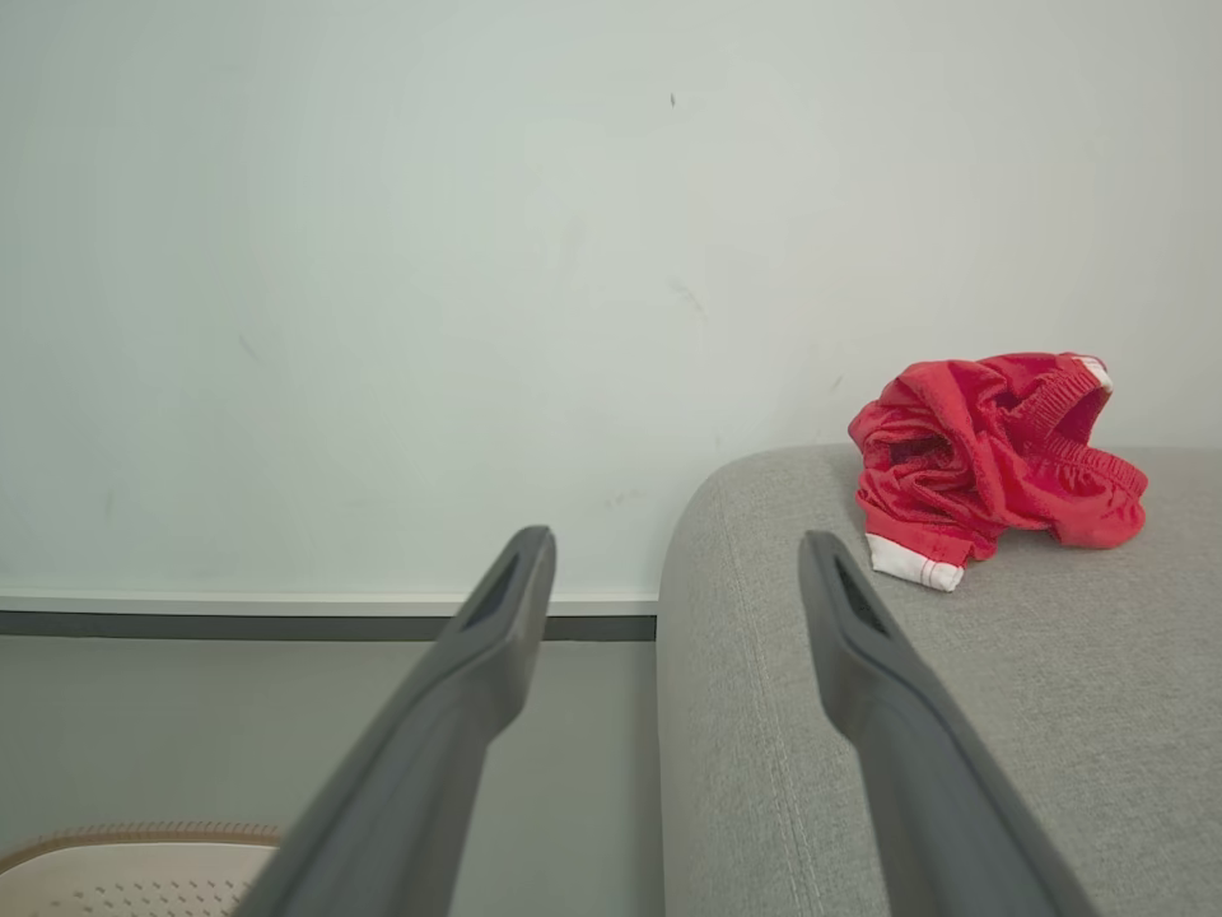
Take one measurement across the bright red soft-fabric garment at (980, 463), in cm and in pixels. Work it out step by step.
Real size ~ 14.4 cm
Edges: (857, 496), (1088, 435)
Size in the image = sqrt((1088 - 857)**2 + (496 - 435)**2) = 239 px
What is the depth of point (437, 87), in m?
0.51
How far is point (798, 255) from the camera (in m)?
0.59
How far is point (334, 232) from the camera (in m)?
0.56
